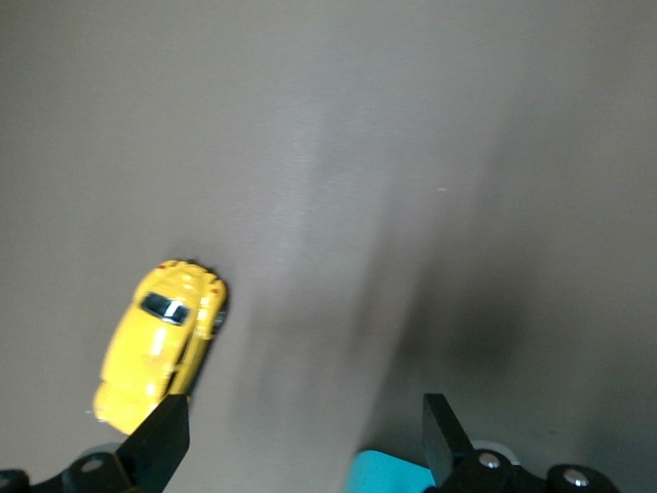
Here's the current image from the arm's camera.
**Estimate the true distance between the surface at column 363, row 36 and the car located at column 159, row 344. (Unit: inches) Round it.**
Straight line: 8 in.

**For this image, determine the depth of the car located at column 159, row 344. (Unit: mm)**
About 209 mm.

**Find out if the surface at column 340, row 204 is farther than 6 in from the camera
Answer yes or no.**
Yes.

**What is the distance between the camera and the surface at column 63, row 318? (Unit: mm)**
The surface at column 63, row 318 sits about 249 mm away.

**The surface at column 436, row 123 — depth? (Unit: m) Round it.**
Somewhere near 0.22 m.

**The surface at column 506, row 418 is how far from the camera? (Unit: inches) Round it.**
9 in from the camera.

